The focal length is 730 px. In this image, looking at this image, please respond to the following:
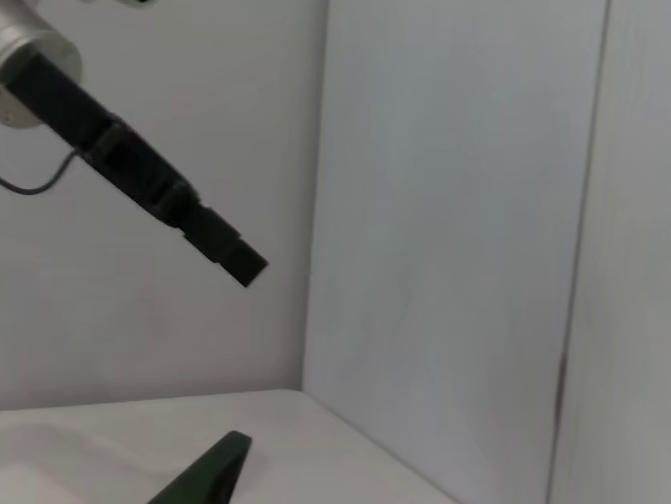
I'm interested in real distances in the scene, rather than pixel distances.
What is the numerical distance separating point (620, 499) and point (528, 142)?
0.861 ft

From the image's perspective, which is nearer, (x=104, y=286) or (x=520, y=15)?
(x=520, y=15)

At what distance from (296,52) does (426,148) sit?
0.276 metres

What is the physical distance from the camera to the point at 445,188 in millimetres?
648

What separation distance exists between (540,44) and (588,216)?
0.139m

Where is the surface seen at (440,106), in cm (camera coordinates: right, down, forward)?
(9.4, -13.1, 65.7)

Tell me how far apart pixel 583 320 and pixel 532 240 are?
76mm

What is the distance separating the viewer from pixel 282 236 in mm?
892

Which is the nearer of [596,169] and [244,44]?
[596,169]

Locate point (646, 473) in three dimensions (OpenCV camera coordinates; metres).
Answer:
(0.197, 0.140, 0.464)

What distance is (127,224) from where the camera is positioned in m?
0.797

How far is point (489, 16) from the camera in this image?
60.0cm

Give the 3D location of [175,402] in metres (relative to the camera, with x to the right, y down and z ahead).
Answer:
(-0.178, 0.168, 0.821)

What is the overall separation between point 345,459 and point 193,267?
0.283m

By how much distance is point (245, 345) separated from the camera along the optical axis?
886 millimetres

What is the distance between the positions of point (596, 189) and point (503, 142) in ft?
0.342

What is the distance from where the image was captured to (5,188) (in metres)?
0.735

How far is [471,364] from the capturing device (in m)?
0.613

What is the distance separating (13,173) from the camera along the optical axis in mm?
737

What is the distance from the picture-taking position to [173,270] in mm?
830

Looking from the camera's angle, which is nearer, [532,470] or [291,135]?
[532,470]
